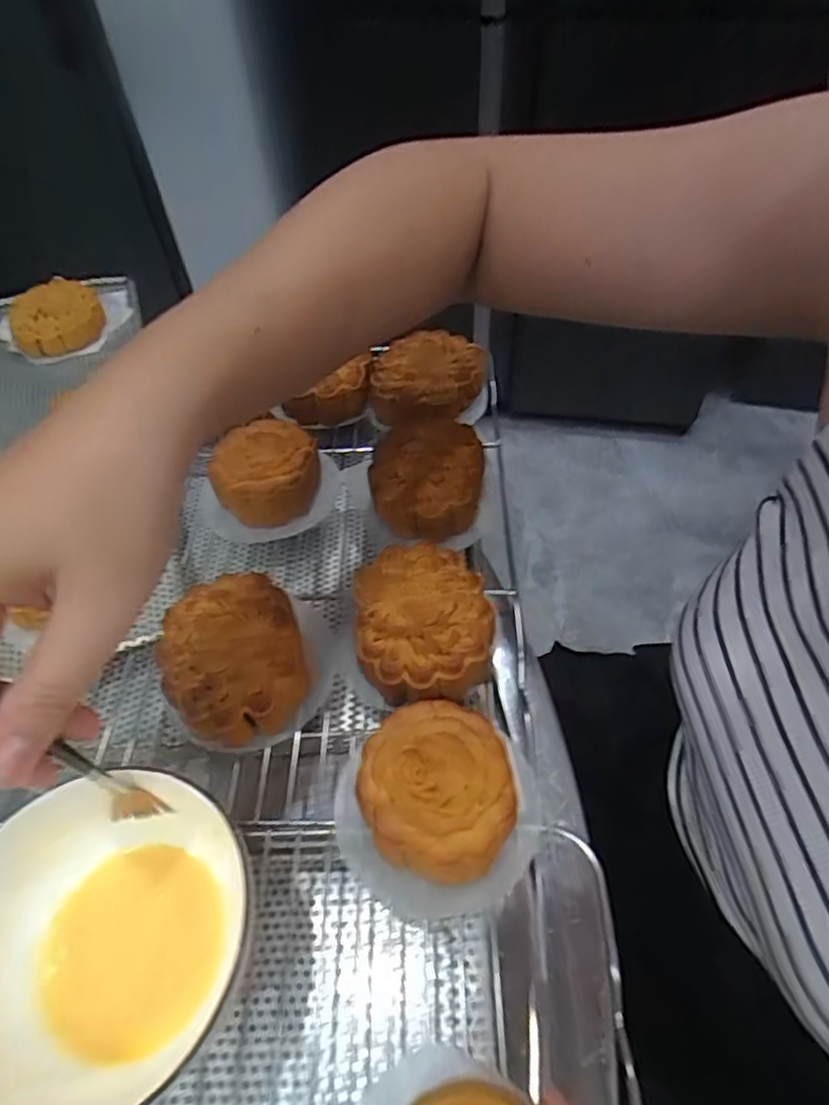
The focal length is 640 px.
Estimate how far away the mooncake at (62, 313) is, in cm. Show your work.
Opposite edges: (8, 318), (106, 318)
Physical size ≈ 8.7 cm
Size in pixels = 106 − 8 = 98 px
Depth = focal length × physical size ÷ size in pixels = 640 × 8.7 ÷ 98 = 56.8 cm
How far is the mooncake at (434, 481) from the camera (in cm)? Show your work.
Opposite edges: (428, 418), (428, 541)
Physical size ≈ 7.9 cm
Size in pixels = 541 − 418 = 123 px
Depth = focal length × physical size ÷ size in pixels = 640 × 7.9 ÷ 123 = 41.1 cm
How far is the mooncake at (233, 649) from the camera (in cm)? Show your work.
Opposite edges: (233, 574), (233, 747)
Physical size ≈ 9.2 cm
Size in pixels = 747 − 574 = 173 px
Depth = focal length × physical size ÷ size in pixels = 640 × 9.2 ÷ 173 = 34.0 cm
